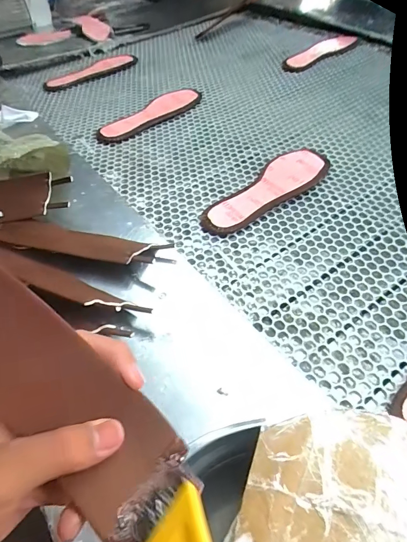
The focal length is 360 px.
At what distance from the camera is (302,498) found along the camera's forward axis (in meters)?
0.222

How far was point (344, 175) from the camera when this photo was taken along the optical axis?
0.594 m

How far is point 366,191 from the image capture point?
0.557 m

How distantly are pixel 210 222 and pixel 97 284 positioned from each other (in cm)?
18.6

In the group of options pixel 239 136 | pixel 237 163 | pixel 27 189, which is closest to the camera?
pixel 27 189

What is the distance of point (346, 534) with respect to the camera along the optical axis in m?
0.210

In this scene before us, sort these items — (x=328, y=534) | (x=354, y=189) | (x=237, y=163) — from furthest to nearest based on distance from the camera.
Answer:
(x=237, y=163)
(x=354, y=189)
(x=328, y=534)

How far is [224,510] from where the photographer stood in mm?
247

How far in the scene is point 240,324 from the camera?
0.409m

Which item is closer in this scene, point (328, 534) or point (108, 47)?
point (328, 534)

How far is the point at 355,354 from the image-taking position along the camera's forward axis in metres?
0.386

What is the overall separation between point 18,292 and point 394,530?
0.802 ft

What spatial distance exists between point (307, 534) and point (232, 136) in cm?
65.3

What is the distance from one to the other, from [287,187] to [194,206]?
0.146 m

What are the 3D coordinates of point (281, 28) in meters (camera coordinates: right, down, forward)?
(0.241, -0.753, 1.114)

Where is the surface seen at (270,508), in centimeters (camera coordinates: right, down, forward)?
(4.1, 14.5, 21.9)

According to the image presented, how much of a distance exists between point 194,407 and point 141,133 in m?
0.558

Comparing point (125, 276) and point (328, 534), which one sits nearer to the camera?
point (328, 534)

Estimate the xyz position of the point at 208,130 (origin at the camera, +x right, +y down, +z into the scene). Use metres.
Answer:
(0.010, -0.285, 0.727)

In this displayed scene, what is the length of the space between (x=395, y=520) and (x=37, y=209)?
0.497m

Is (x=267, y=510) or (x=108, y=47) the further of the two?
(x=108, y=47)

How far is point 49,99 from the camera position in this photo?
0.872 m

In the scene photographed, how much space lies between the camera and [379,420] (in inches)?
9.93
